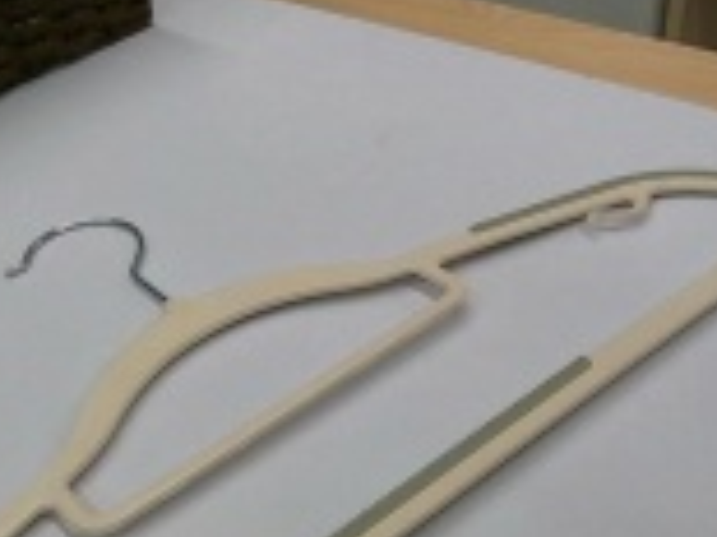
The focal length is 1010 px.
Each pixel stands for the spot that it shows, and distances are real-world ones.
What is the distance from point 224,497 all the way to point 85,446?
47 millimetres

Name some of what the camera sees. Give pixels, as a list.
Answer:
- flat hanger (377,395)

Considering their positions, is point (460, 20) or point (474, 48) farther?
point (460, 20)

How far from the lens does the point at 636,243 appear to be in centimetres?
37.2

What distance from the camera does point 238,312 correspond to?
34.5 centimetres

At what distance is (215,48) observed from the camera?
0.53 metres

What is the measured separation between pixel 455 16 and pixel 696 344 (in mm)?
321

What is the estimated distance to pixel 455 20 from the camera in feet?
1.92

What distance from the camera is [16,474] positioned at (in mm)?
296

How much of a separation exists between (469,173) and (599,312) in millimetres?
100

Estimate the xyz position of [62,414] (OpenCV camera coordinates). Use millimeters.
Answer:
(-95, 47, 317)

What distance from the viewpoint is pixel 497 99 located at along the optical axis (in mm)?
467

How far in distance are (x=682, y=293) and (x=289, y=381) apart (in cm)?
13.6

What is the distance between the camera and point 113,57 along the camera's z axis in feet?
1.74

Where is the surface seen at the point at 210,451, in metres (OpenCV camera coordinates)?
(-0.044, 0.054, 0.295)

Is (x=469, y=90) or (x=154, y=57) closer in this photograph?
(x=469, y=90)

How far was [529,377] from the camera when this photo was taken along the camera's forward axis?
1.046ft

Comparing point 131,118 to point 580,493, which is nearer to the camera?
point 580,493
